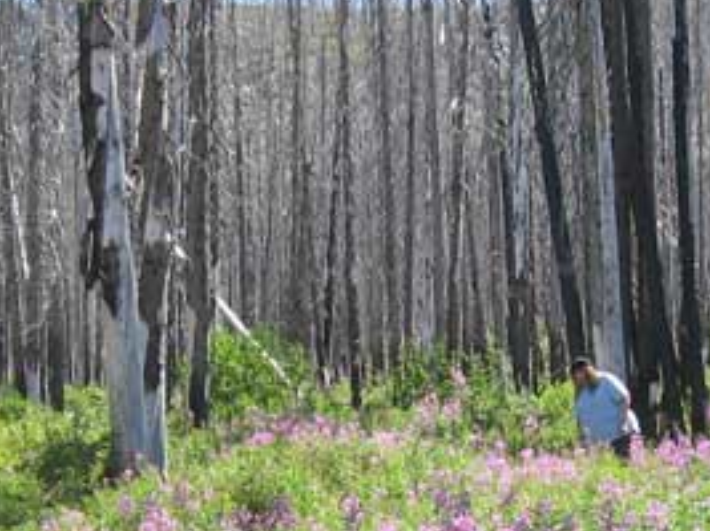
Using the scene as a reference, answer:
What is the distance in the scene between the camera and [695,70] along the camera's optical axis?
144ft

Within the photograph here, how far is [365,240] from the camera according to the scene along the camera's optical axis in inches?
1760

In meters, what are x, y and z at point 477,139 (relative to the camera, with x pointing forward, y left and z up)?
(35.75, -3.12, 3.24)

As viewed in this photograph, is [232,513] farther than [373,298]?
No

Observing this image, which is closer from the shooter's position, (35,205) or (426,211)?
(35,205)

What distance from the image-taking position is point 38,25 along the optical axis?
18836 mm

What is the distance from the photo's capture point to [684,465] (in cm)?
963

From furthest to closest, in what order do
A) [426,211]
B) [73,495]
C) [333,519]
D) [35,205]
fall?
[426,211] → [35,205] → [73,495] → [333,519]

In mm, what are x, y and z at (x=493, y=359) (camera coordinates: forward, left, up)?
(19336, -1928, -1333)

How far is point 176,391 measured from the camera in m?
25.2

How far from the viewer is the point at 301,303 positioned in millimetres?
32309

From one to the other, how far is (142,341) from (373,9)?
2254 cm

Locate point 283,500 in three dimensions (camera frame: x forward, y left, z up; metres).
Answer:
(8.22, 0.44, -1.43)

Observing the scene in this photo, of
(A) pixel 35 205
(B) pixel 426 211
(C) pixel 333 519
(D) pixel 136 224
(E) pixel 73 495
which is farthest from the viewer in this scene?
(B) pixel 426 211

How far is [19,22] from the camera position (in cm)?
1353

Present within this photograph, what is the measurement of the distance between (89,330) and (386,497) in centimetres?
3148

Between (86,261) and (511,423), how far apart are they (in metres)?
5.02

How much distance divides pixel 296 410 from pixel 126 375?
5196 mm

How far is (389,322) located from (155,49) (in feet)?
66.5

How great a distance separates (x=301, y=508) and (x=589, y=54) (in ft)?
30.3

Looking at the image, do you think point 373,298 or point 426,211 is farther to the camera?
point 373,298

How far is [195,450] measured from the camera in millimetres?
14321

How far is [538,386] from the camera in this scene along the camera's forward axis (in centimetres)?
2426
